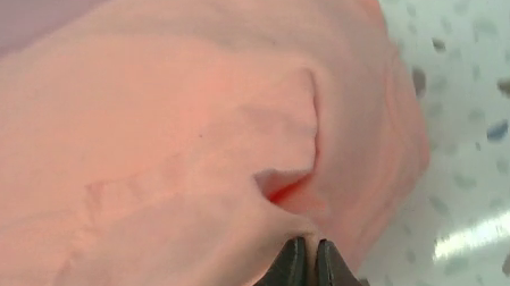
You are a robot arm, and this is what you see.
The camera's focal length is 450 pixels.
Tell me how far the end effector's fingertips are from the salmon-pink cloth t-shirt near column 194, row 77. Measure in centimetres. 25.2 cm.
